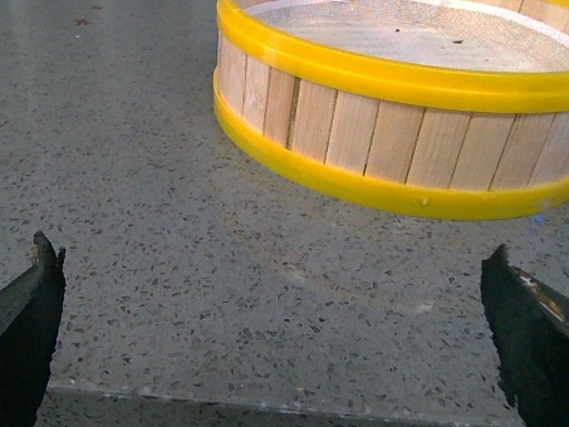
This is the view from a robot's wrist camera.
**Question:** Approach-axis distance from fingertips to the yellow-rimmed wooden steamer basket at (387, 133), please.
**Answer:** 108 millimetres.

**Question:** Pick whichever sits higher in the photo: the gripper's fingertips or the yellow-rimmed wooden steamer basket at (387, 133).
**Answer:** The yellow-rimmed wooden steamer basket at (387, 133).

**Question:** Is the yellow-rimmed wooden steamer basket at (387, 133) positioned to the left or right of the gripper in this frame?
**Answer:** Right.

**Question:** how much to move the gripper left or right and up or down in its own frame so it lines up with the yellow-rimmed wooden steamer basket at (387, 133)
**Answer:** Right by 59 millimetres and down by 21 millimetres.

